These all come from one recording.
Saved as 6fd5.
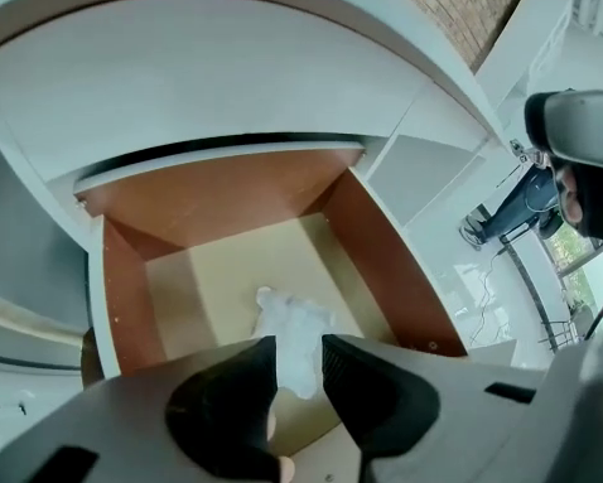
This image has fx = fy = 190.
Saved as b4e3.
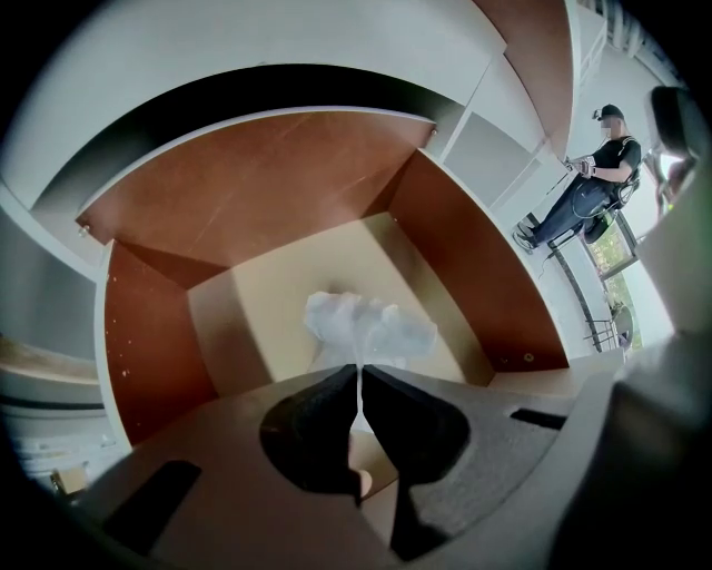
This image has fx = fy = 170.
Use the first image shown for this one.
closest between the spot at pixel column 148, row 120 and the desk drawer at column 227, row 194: the spot at pixel column 148, row 120
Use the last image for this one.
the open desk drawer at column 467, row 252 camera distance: 15.5 cm
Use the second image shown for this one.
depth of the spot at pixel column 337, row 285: 17.5 cm
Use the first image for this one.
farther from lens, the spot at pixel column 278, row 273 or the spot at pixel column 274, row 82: the spot at pixel column 278, row 273
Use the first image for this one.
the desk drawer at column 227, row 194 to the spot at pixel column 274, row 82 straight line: 11.8 cm
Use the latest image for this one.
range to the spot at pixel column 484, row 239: 13.5 cm
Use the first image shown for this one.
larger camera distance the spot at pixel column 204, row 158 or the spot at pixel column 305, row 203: the spot at pixel column 305, row 203
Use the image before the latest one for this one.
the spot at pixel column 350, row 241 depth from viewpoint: 28.2 cm
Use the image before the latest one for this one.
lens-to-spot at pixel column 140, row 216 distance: 14.3 cm
